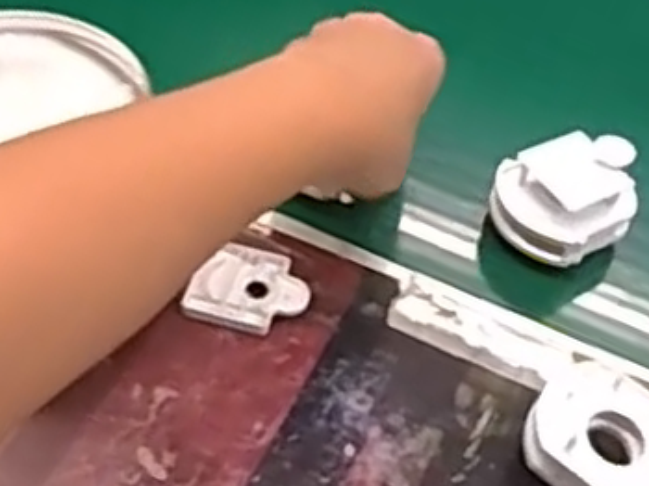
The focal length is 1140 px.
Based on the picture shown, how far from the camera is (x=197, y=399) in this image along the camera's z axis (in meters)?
0.51

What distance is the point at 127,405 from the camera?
50.9 centimetres

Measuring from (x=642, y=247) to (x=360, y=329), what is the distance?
24.87 inches

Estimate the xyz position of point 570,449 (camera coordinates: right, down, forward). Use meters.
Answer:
(0.100, 0.084, 0.472)

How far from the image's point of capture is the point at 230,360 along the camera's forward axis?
0.53 m

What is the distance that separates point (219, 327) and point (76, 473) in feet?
0.32

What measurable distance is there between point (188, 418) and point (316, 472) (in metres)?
0.06

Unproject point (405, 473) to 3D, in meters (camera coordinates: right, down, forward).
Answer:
(0.035, 0.100, 0.499)

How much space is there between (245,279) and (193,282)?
0.03 meters

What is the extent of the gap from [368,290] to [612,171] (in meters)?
0.14

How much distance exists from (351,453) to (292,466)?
0.03 meters

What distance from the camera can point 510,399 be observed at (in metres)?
0.53

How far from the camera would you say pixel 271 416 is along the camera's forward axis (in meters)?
0.51

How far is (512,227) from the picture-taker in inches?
23.00

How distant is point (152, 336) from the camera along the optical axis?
53.6 cm

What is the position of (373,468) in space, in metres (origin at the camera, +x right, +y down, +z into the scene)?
(0.021, 0.098, 0.499)

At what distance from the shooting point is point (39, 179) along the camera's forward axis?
0.31 meters

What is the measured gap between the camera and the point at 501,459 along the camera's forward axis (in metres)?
0.51
